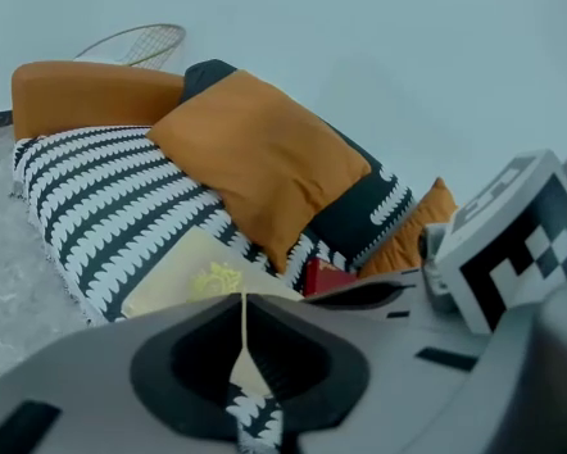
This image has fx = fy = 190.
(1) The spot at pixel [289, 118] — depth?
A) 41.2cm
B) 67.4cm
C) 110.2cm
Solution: A
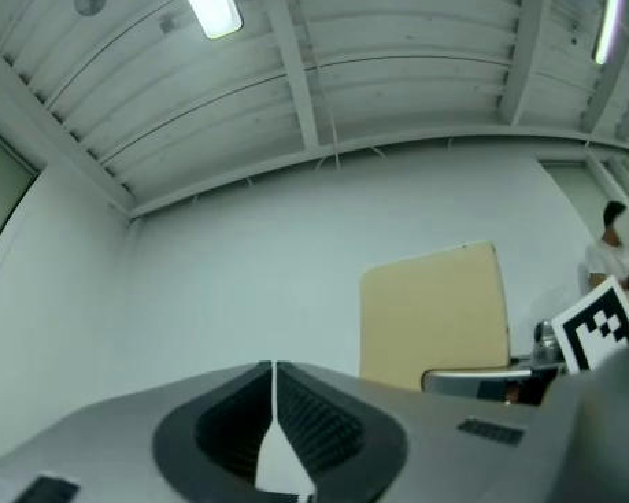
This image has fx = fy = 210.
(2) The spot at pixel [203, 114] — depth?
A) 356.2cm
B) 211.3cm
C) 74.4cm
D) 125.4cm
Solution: D
